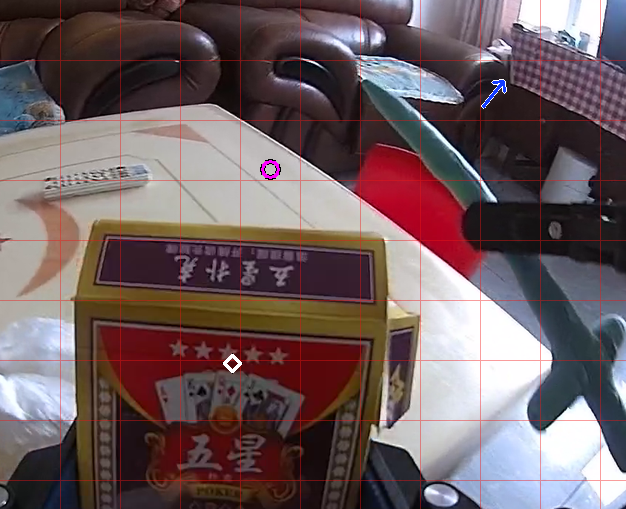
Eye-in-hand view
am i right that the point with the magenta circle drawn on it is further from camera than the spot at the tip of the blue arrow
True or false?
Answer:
False.
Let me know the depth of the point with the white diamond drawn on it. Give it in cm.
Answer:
Around 8.1 cm.
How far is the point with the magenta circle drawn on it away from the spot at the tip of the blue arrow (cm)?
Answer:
Around 200.7 cm.
